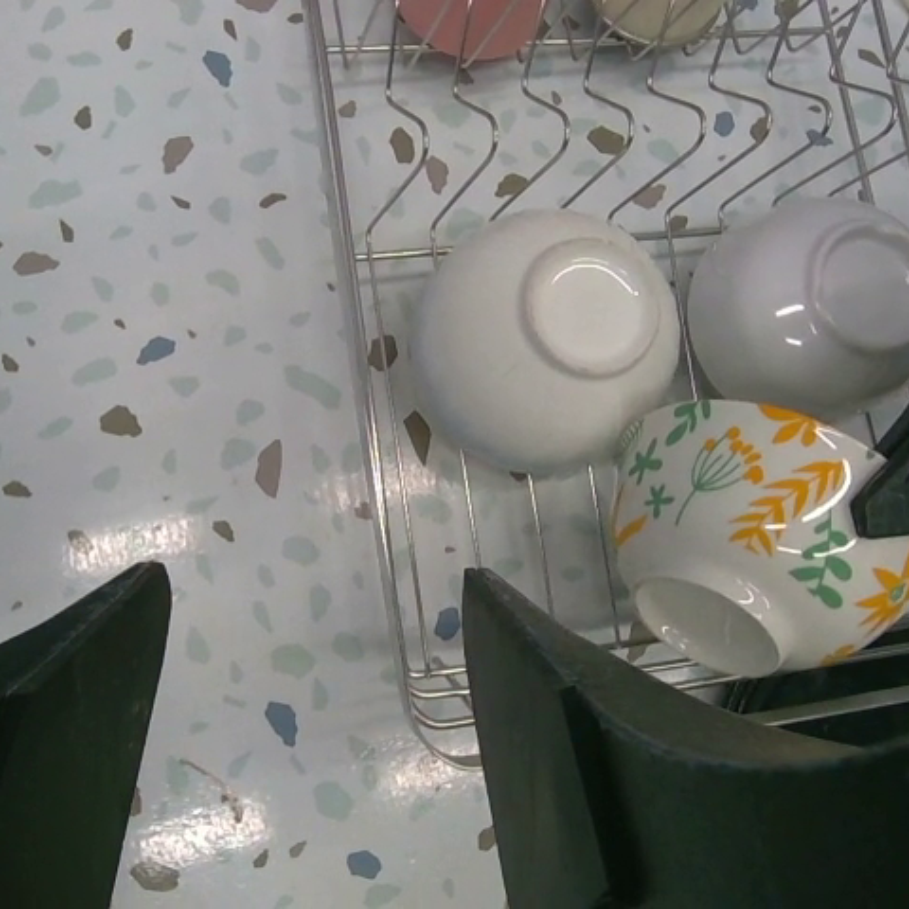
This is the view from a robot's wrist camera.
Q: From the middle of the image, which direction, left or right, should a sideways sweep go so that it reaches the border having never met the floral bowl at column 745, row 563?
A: left
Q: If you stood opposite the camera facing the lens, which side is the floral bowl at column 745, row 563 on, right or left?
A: left
